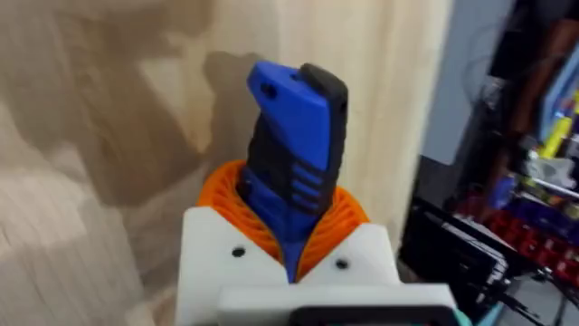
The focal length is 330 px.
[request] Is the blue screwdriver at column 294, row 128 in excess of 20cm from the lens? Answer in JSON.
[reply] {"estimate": false}
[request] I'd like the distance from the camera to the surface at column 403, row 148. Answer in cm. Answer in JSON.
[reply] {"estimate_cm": 37.8}
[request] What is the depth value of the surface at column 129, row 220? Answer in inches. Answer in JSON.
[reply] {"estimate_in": 7.4}
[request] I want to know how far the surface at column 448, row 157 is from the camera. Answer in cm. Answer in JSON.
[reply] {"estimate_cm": 125.8}
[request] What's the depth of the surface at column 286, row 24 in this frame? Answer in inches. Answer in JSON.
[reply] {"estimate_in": 8.2}
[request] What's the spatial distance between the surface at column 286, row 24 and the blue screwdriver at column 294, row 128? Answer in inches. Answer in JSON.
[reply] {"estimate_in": 4.0}
